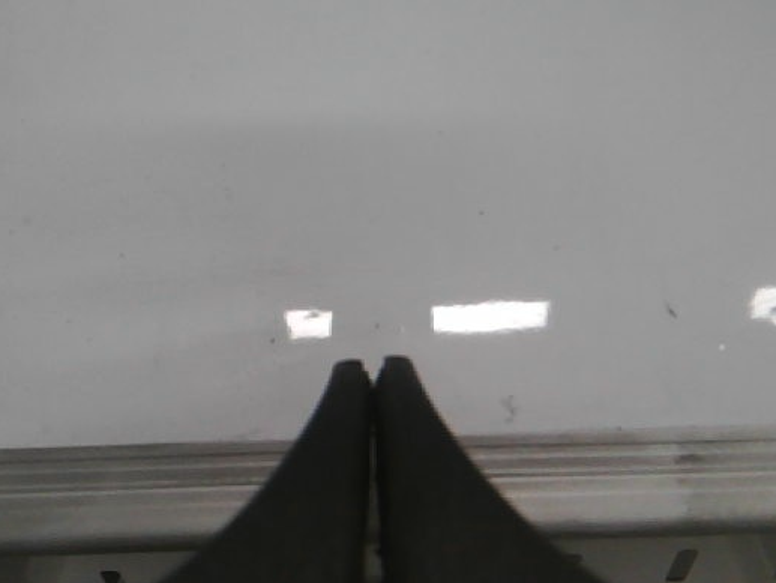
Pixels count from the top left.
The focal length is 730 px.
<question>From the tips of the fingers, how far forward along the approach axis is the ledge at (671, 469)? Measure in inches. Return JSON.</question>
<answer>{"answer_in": 0.9}</answer>
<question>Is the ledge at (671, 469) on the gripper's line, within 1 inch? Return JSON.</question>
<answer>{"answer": false}</answer>
